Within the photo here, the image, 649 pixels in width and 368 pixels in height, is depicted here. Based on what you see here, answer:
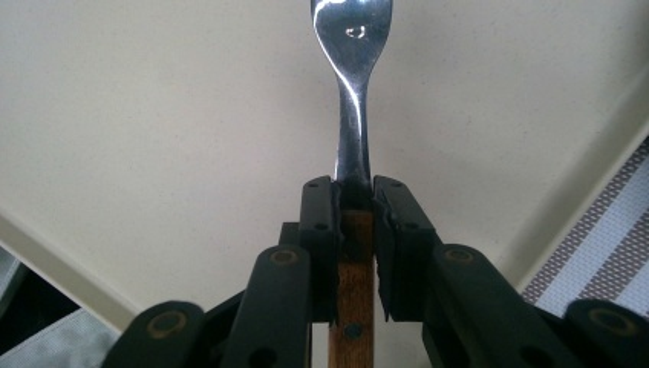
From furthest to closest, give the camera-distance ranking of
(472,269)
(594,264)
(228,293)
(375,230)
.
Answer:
(228,293) → (594,264) → (375,230) → (472,269)

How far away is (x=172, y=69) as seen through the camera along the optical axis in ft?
0.549

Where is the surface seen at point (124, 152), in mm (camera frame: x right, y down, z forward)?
(-108, -17, 179)

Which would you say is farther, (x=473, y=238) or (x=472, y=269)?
(x=473, y=238)

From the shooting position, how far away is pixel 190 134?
0.555ft

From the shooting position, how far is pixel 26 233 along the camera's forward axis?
7.78 inches

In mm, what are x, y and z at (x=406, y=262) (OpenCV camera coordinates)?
(18, 18, 74)

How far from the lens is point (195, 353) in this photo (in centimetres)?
5.1

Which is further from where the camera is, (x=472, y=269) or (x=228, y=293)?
(x=228, y=293)

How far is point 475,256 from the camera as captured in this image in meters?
0.070

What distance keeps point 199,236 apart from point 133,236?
41mm

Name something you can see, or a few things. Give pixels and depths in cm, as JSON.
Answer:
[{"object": "fork", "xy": [352, 92], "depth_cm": 8.9}, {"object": "tray floor", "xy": [153, 114], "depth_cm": 17.3}]

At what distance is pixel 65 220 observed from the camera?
0.192 meters

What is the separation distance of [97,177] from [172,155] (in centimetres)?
5.0

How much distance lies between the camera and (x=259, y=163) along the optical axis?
0.163 meters

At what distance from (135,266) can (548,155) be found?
0.211 m

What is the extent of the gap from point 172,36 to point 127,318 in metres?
0.153

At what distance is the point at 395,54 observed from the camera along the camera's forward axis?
0.143 m
